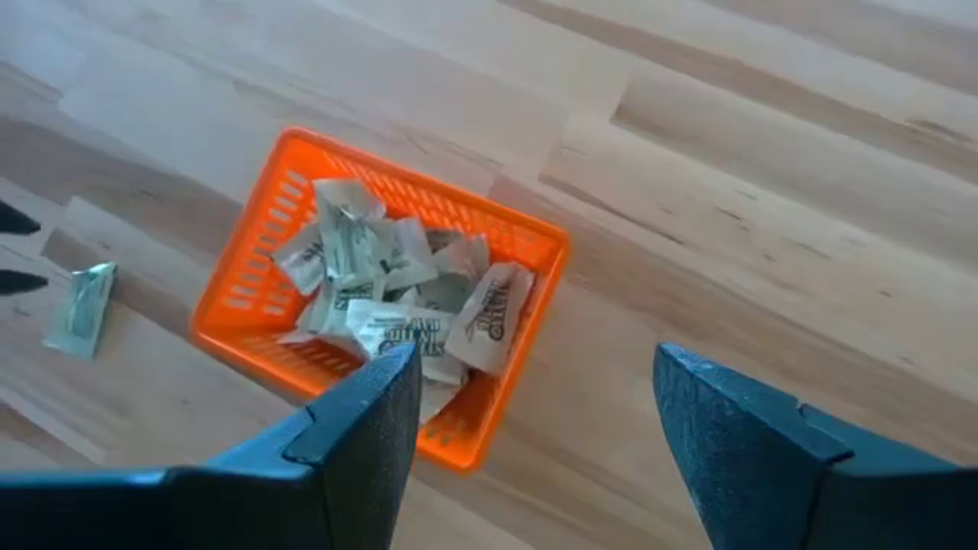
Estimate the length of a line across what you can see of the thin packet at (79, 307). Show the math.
Actual size: about 5.6 cm
Endpoints: (67, 353), (91, 267)
Size in pixels = sqrt((91 - 67)^2 + (353 - 267)^2) = 89 px
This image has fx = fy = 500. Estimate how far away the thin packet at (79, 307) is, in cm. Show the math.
Distance from the camera = focal length * actual size / size in pixels = 500 * 5.6 / 89 = 31.5 cm
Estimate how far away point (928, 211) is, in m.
0.250
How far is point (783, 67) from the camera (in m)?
0.270
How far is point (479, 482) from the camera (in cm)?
26.3
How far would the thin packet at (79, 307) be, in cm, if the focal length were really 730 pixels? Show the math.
Distance from the camera = focal length * actual size / size in pixels = 730 * 5.6 / 89 = 45.9 cm
